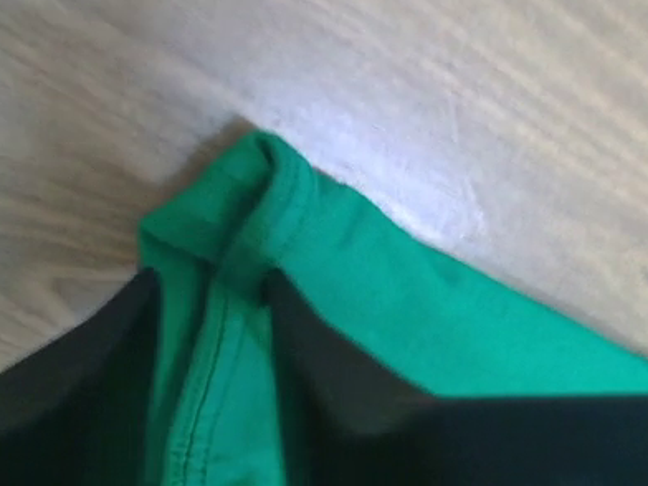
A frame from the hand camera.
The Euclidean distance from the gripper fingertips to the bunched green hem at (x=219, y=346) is 25 mm.
